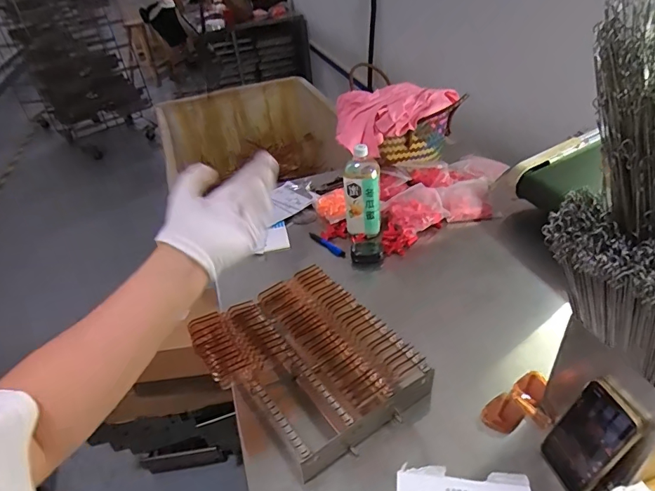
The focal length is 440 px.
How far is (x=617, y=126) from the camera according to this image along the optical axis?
0.461 m

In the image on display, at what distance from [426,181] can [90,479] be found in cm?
142.1

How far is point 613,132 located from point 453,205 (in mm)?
610

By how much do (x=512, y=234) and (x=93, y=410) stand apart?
1.013 meters

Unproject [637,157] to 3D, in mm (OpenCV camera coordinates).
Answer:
(322, -92, 455)

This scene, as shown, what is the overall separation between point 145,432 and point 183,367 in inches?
14.50

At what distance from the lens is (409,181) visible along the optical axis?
1.170 metres

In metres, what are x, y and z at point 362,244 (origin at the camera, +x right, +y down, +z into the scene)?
(0.083, -0.003, 1.034)

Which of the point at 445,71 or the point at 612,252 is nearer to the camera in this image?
the point at 612,252

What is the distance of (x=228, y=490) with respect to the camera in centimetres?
138.9

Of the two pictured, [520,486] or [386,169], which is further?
[386,169]

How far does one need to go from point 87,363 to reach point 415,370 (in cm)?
43.9

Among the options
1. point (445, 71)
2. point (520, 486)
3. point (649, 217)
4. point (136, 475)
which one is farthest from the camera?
point (445, 71)

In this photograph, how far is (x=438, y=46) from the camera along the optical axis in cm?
153.8

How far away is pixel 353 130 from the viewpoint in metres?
1.165

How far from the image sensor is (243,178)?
0.515m

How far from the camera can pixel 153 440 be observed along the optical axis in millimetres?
1325

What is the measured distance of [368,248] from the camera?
101.4 centimetres

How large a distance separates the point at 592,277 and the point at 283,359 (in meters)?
0.463

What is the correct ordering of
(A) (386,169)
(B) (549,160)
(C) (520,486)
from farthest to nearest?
(A) (386,169) → (B) (549,160) → (C) (520,486)

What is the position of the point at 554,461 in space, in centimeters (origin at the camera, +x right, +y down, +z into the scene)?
(30.4, 28.9, 58.7)

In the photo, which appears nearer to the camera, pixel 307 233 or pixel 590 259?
pixel 590 259

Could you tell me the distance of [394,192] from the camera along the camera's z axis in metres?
1.146
